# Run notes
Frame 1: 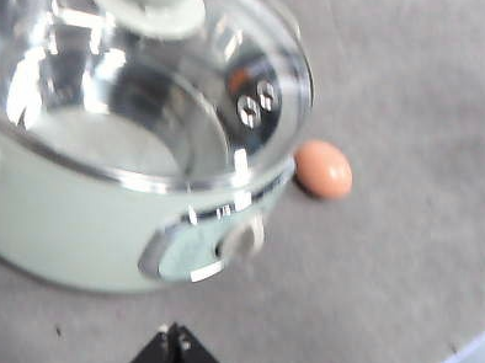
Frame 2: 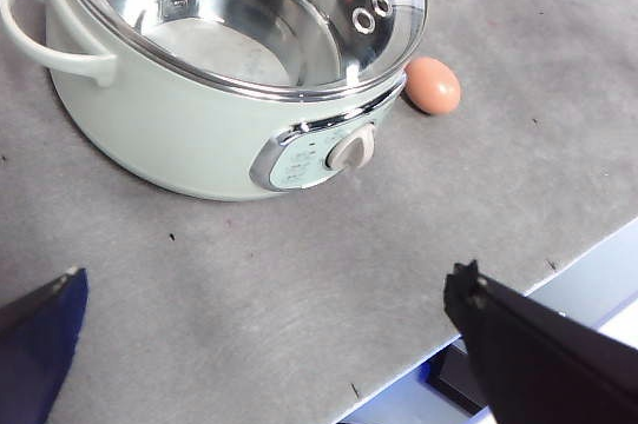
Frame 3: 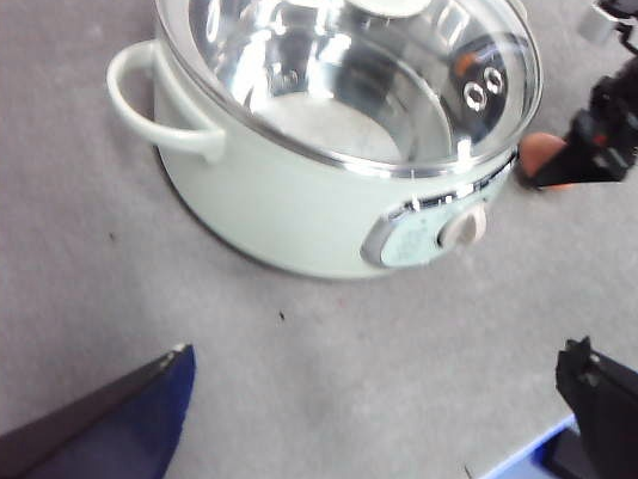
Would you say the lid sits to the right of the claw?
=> Yes.
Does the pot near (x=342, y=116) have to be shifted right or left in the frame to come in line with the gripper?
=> right
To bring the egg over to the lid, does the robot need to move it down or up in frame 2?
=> up
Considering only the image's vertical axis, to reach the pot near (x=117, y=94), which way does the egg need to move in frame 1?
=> up
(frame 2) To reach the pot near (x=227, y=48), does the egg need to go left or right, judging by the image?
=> left
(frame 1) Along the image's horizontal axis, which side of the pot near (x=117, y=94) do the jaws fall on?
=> right
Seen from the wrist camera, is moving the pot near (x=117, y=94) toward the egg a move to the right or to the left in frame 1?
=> right
